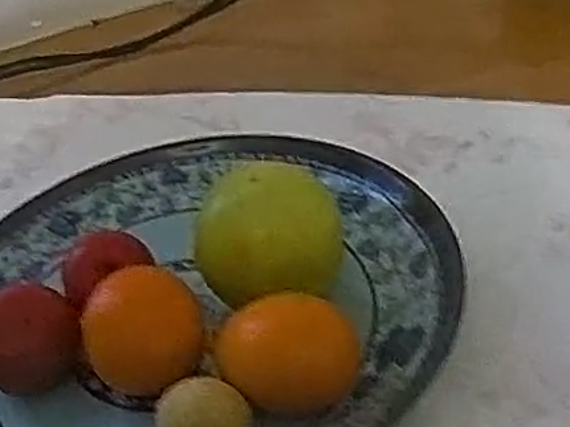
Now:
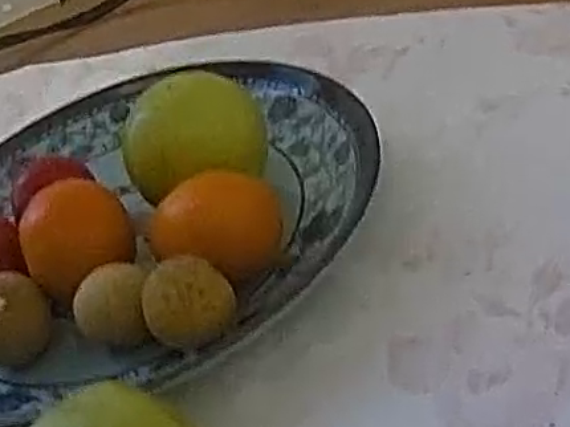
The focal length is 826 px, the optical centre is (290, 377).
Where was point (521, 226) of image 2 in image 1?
out of view
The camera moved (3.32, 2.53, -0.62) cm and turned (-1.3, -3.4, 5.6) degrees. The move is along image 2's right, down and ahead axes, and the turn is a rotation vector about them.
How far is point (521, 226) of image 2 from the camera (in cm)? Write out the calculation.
Same point in image 1: out of view, so can't triangulate
Depth ≈ 22.3 cm
